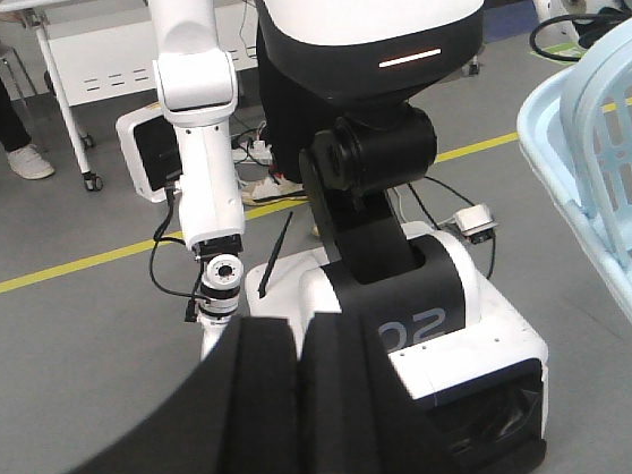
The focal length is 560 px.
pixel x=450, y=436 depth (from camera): 93.4 centimeters
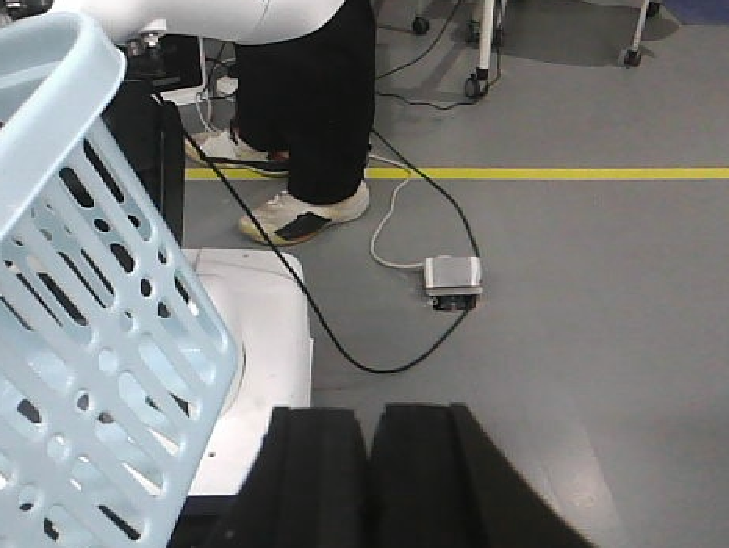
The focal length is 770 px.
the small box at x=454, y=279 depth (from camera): 159.3 centimeters
